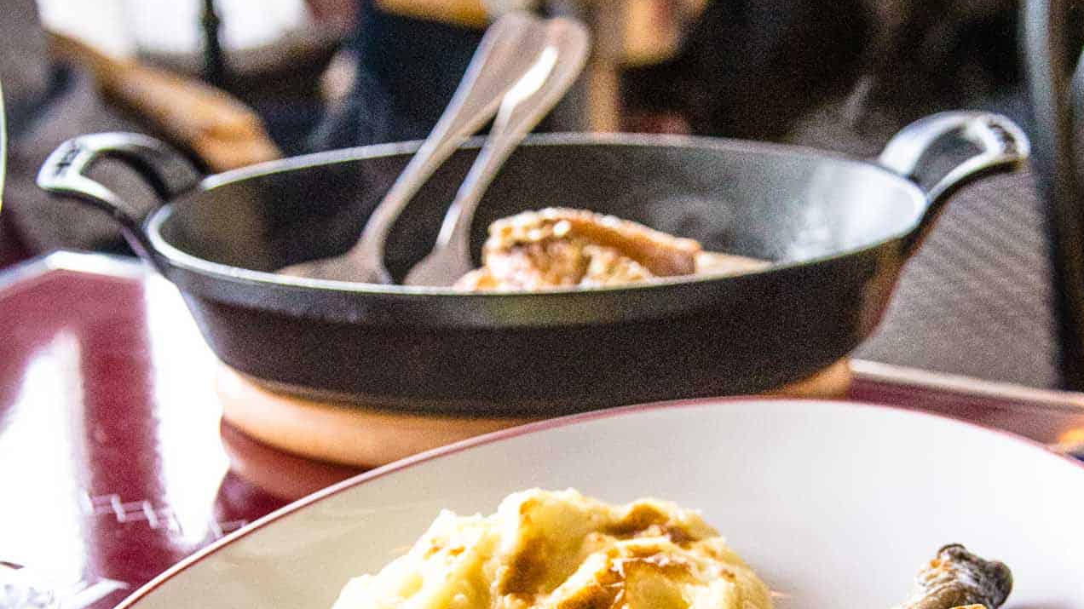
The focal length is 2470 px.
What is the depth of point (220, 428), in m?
0.799
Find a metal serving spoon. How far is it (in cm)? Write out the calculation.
Pixel: (501, 146)
Endpoints: (421, 285), (579, 22)
Size in the image = sqrt((579 - 421)^2 + (285 - 22)^2) = 307 px
Actual size ≈ 10.9 cm
Depth = focal length * actual size / size in the image = 2470 * 10.9 / 307 = 87.7 cm
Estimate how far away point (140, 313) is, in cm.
89.5
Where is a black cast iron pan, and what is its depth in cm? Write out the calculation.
Pixel: (551, 329)
Endpoints: (47, 189), (1024, 158)
Size in the image = sqrt((1024 - 47)^2 + (189 - 158)^2) = 977 px
Actual size ≈ 29.7 cm
Depth = focal length * actual size / size in the image = 2470 * 29.7 / 977 = 75.1 cm
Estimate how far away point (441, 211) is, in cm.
88.3
